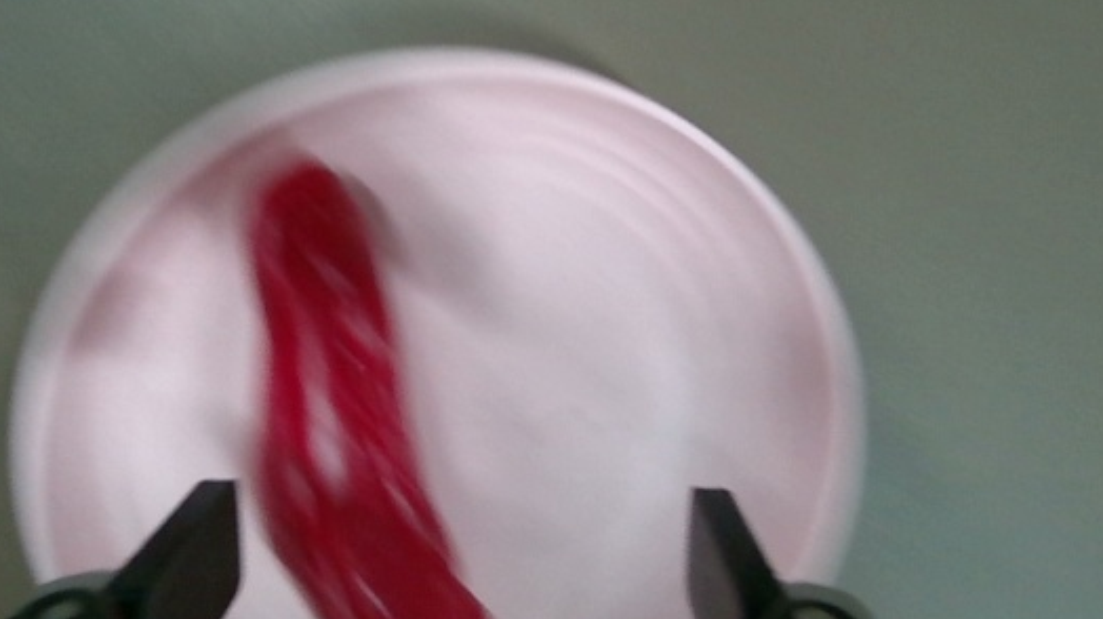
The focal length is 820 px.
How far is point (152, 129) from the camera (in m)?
0.192
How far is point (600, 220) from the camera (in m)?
0.200
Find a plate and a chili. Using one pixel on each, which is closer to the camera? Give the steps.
Plate: pixel (634, 346), depth ≈ 21.1 cm
Chili: pixel (352, 455), depth ≈ 18.5 cm
Comparison: 18.5 < 21.1
Answer: chili
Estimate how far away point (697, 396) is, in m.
0.216
